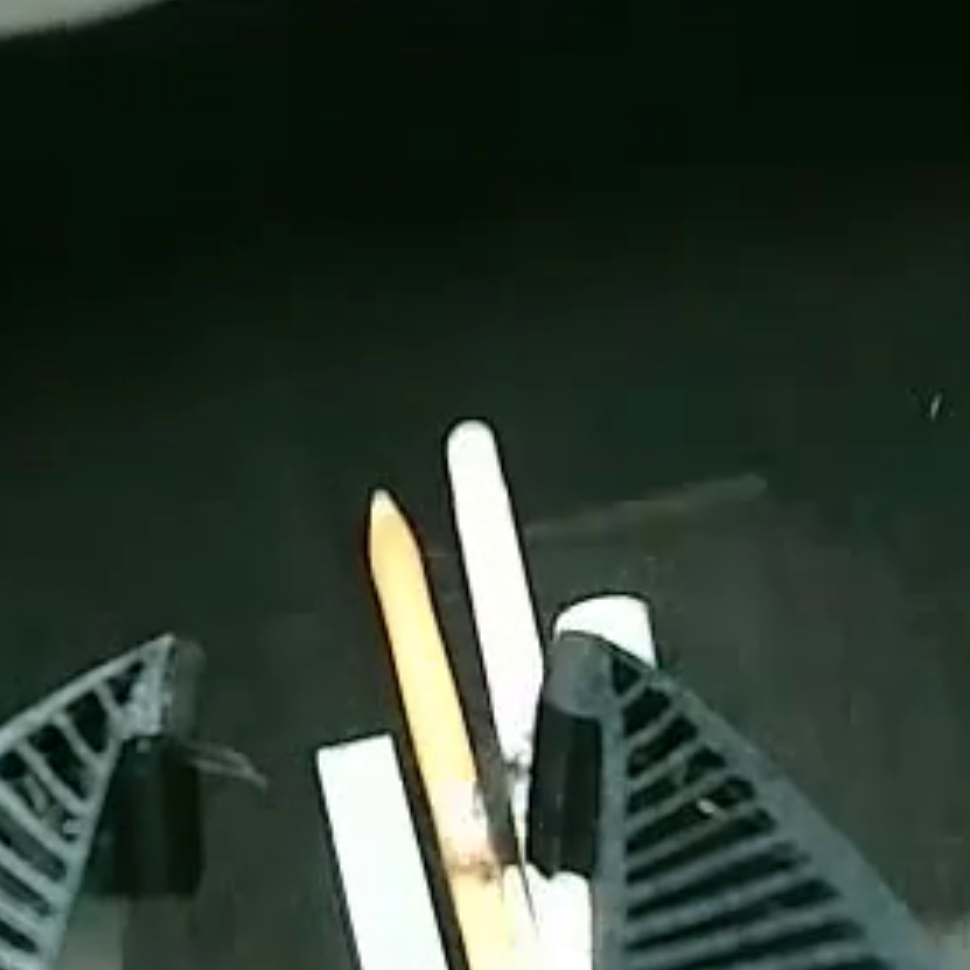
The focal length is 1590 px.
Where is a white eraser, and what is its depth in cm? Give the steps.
Position in the image: (379, 912)
Edge pixels: (344, 916), (430, 898)
Size in pixels = √((430 - 344)² + (916 - 898)²) = 88 px
Physical size ≈ 1.7 cm
Depth = focal length · physical size / size in pixels = 1590 · 1.7 / 88 = 30.7 cm
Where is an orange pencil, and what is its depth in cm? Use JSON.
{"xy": [428, 709], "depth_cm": 32.0}
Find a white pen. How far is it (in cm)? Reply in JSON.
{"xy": [499, 590], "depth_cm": 33.0}
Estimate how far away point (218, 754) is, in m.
0.319
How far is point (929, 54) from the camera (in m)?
0.389
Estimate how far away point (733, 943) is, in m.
0.093
